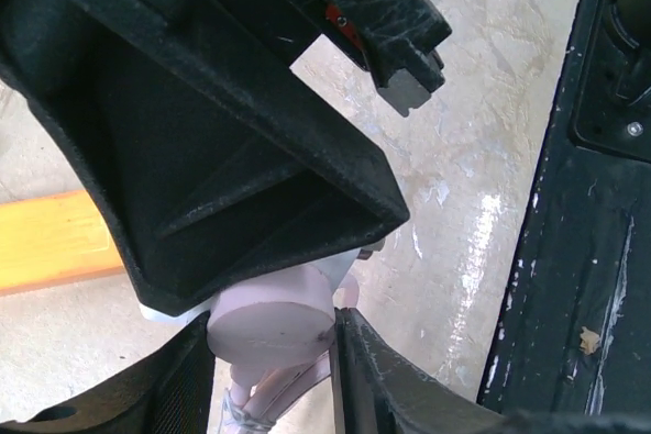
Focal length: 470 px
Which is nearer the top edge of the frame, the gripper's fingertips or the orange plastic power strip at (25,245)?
The orange plastic power strip at (25,245) is nearer the top of the frame than the gripper's fingertips.
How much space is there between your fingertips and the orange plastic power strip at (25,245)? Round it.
The fingertips are 8 inches from the orange plastic power strip at (25,245).
